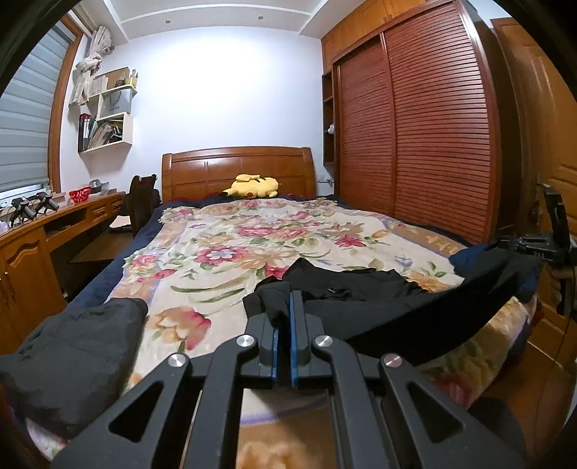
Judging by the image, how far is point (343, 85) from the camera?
155.0 centimetres

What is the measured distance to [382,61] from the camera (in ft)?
3.391

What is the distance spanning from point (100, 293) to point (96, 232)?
1109 mm

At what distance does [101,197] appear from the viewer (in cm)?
122.9

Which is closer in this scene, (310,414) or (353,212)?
(310,414)

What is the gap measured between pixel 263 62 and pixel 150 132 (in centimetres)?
131.7

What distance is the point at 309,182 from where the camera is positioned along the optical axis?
212.5 cm

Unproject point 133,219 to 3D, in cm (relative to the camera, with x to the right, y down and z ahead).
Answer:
(-91.3, -12.7, 109.8)

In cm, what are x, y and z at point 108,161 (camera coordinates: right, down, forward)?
(-172.4, -77.0, 152.1)

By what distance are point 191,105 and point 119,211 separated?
116.4 centimetres

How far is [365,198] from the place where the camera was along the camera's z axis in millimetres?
1569

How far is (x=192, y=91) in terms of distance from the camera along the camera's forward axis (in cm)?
161.6

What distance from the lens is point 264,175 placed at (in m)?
1.967

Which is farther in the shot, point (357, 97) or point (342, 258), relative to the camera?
point (357, 97)

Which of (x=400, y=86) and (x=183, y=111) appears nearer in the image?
(x=400, y=86)

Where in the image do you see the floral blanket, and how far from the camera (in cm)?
(231, 260), 75.5 cm

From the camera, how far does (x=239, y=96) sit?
1779mm

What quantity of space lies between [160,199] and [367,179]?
1761 millimetres
